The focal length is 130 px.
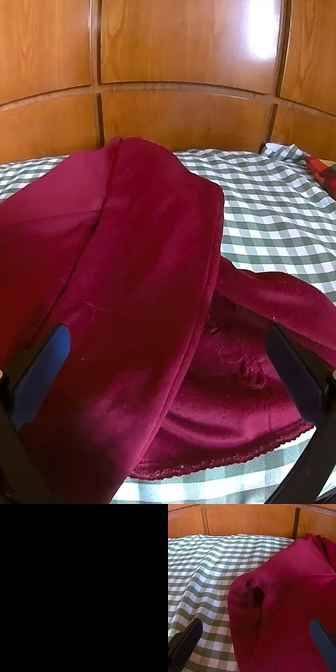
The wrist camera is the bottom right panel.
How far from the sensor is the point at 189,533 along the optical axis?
1.878 feet

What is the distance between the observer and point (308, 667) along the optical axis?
0.121 meters

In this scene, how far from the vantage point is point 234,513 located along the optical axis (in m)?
0.498

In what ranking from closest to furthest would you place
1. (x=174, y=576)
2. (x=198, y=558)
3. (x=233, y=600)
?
(x=233, y=600)
(x=174, y=576)
(x=198, y=558)

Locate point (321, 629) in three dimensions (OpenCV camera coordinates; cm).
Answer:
(5.1, 3.1, 8.3)

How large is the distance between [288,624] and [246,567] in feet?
0.652

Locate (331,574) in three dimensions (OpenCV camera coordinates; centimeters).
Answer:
(17.5, -2.9, 24.8)

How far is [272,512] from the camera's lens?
1.578ft

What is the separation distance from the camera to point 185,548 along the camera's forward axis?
15.65 inches

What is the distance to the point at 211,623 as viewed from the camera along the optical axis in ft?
0.715

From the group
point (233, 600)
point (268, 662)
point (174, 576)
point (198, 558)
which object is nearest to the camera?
point (268, 662)

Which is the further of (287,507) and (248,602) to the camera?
(287,507)

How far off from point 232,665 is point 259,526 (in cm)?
53.7

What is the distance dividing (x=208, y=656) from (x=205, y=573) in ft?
0.664

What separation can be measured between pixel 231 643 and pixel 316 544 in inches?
13.73

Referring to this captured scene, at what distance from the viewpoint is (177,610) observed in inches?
8.32

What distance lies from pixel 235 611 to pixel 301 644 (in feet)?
0.376

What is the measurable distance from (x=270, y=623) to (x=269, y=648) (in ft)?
0.130

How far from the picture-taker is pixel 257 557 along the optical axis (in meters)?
0.358

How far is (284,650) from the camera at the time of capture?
0.466ft

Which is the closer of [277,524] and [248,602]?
[248,602]

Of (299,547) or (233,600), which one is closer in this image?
(233,600)

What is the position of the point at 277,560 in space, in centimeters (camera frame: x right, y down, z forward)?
(5.7, -6.3, 28.5)
